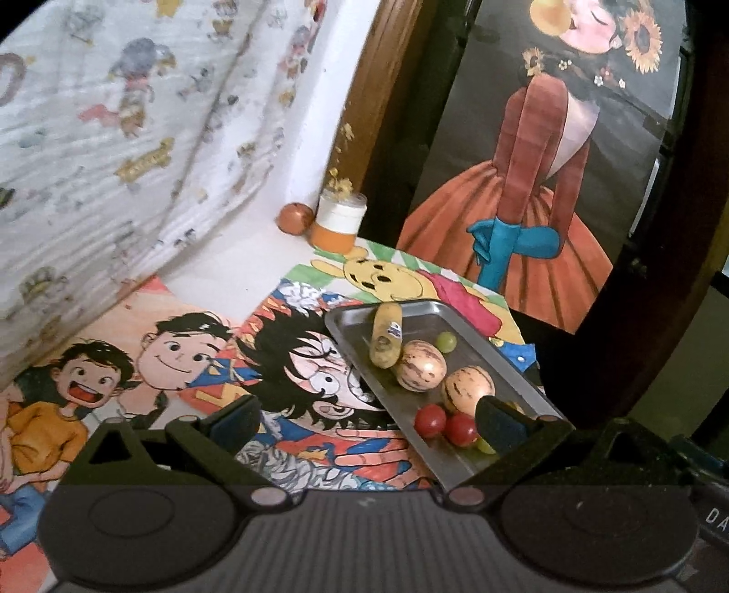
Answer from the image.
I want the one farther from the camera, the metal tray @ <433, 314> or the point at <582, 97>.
The point at <582, 97> sits farther back.
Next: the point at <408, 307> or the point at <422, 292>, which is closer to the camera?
The point at <408, 307>.
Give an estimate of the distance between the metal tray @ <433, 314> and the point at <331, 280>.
About 6.1 inches apart.
